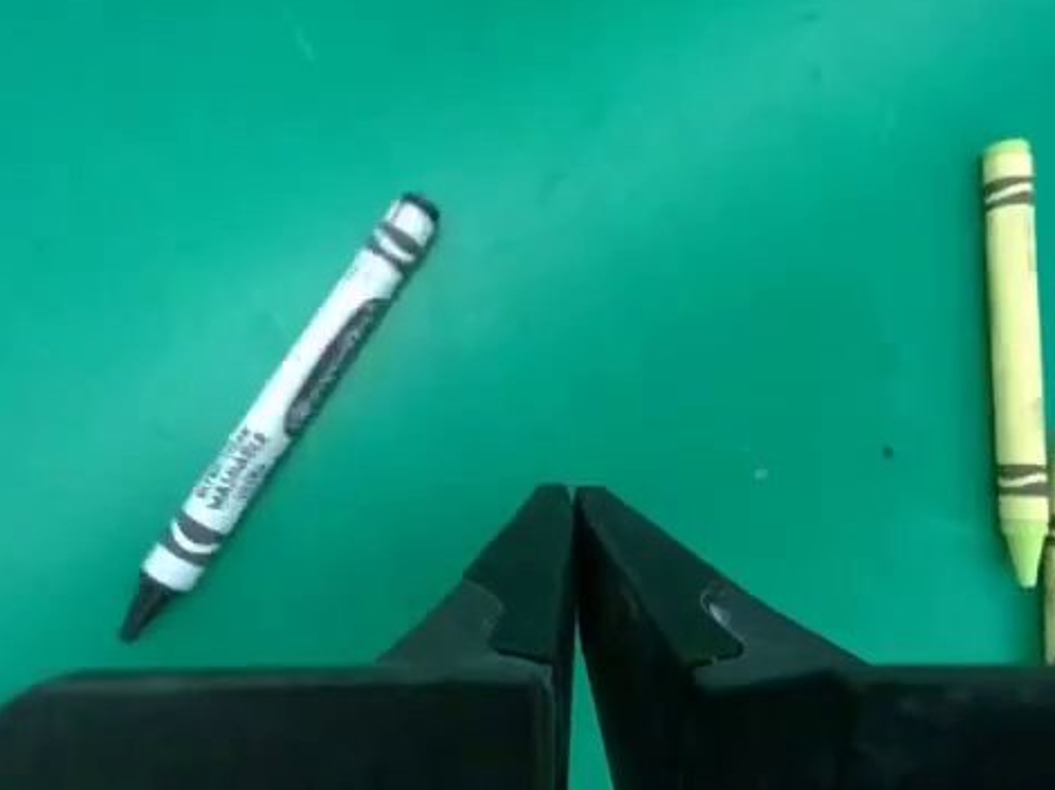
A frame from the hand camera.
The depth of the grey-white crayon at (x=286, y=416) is 5.1 in.
